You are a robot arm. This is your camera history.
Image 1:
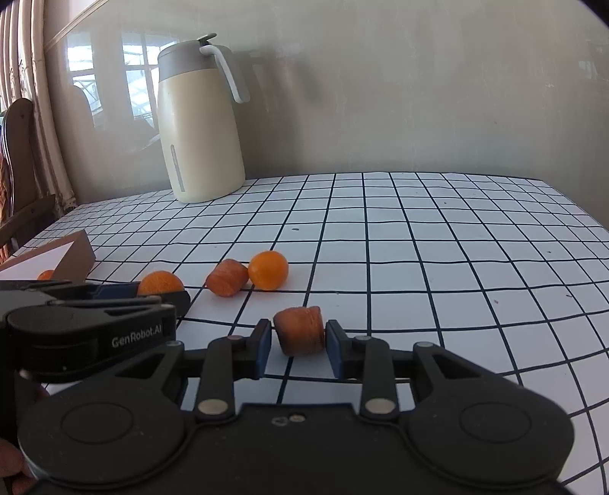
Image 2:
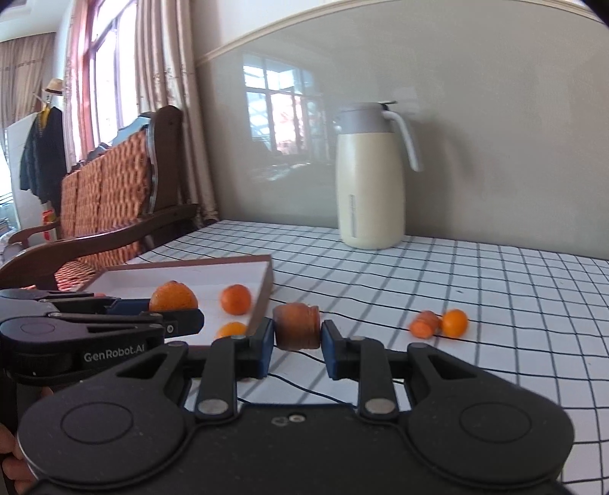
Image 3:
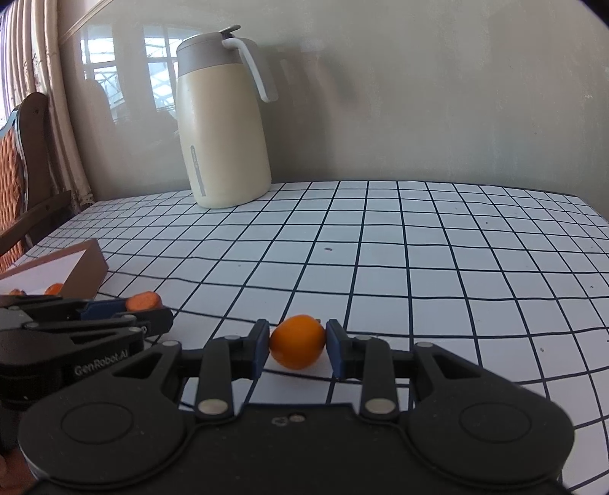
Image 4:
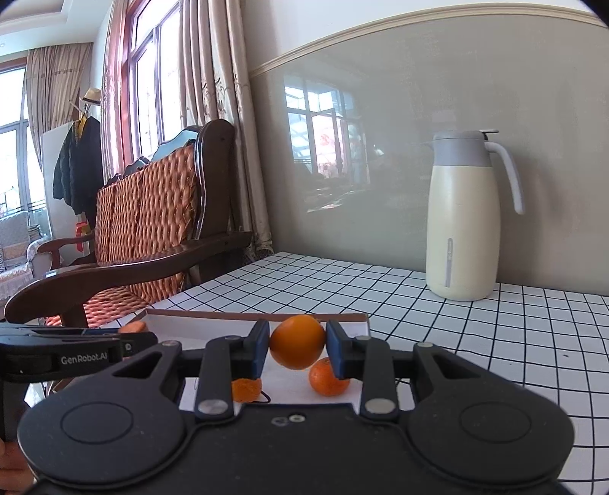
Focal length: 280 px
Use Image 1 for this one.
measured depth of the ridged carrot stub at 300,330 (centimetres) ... 14.0
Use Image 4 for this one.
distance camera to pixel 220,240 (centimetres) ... 72.8
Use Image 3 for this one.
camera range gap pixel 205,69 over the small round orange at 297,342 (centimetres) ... 18.4
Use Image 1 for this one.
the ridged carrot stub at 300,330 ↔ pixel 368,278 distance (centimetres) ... 10.6
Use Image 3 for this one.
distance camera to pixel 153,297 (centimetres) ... 19.0
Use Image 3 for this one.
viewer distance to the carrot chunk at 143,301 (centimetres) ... 18.4
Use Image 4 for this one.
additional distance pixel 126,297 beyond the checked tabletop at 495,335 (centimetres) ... 72.6
